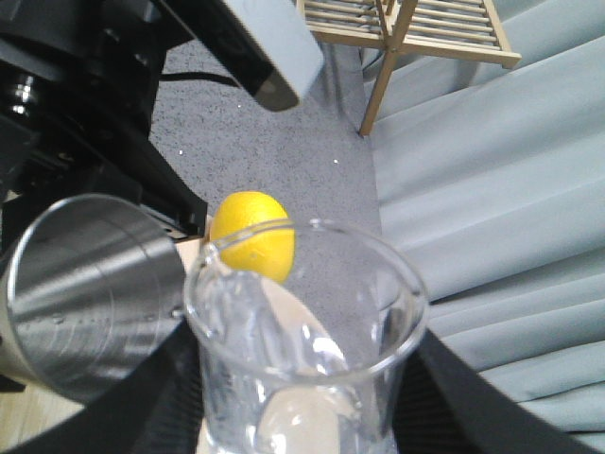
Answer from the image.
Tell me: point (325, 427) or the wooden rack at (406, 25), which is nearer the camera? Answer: point (325, 427)
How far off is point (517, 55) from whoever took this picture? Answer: 70.2 cm
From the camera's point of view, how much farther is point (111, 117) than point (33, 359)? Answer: 3.6 cm
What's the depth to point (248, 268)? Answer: 10.9 cm
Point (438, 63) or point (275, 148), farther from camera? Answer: point (438, 63)
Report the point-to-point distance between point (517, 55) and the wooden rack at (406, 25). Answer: 20.0 cm
